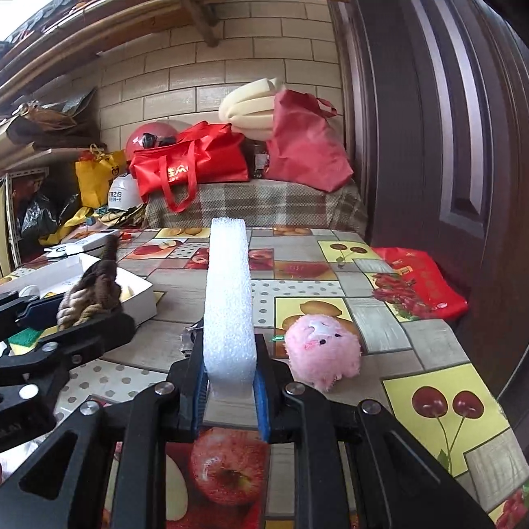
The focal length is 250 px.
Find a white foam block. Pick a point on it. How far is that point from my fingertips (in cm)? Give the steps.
Where the fingertips would meet: at (231, 345), depth ≈ 12.9 cm
White foam block: at (228, 337), depth ≈ 9.1 cm
Ahead = object depth − fingertip depth = 9.1 − 12.9 = -3.8 cm
Right of the fingertips ≈ -0.1 cm
Down from the fingertips ≈ -1.4 cm
Straight-line distance = √(ahead² + right² + down²) = √((-3.8)² + (-0.1)² + (-1.4)²) = 4.1 cm
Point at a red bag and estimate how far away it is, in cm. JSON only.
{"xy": [206, 153], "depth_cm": 70.8}
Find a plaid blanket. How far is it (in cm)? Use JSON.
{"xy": [265, 202], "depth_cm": 74.5}
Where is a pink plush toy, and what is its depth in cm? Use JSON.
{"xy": [324, 351], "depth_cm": 18.3}
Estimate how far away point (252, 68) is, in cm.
83.7
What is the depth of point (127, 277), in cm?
33.1
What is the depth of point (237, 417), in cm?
17.1
